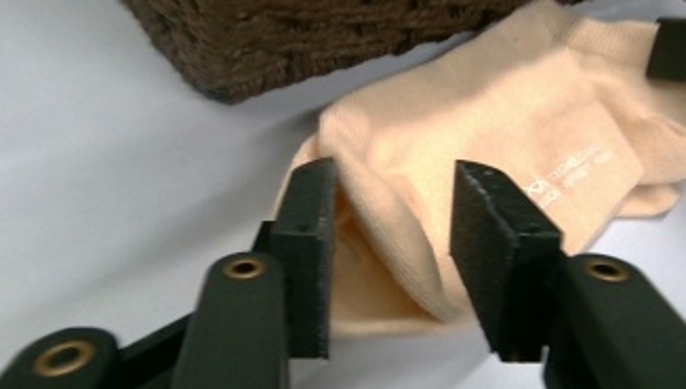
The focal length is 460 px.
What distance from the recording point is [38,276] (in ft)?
0.317

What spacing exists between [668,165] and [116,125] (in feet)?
0.630

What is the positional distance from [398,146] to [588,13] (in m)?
0.213

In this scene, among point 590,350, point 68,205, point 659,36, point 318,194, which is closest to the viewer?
point 590,350

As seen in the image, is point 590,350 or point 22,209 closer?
point 590,350

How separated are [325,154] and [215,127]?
45 millimetres

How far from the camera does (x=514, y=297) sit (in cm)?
7.4

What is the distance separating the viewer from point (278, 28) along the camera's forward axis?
0.131 metres

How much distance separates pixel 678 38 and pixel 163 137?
191mm

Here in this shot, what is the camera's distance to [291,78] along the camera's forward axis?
15.1 cm

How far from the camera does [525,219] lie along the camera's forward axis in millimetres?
75

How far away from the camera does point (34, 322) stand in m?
0.091

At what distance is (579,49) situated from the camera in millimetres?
188

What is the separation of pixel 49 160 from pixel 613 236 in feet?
0.588

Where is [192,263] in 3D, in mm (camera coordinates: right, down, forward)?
(-36, 17, 109)

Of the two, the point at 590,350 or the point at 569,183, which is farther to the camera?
the point at 569,183

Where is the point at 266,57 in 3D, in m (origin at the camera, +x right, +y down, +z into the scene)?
(-0.023, -0.041, 0.136)

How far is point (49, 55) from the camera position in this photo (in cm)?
13.1

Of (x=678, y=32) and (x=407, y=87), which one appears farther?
(x=678, y=32)

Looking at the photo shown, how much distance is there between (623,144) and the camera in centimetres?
16.8

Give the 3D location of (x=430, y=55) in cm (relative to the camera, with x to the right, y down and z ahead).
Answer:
(3.7, -5.8, 19.1)

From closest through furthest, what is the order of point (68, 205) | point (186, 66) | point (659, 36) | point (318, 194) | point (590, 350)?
1. point (590, 350)
2. point (318, 194)
3. point (68, 205)
4. point (186, 66)
5. point (659, 36)

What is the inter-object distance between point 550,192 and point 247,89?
0.327ft
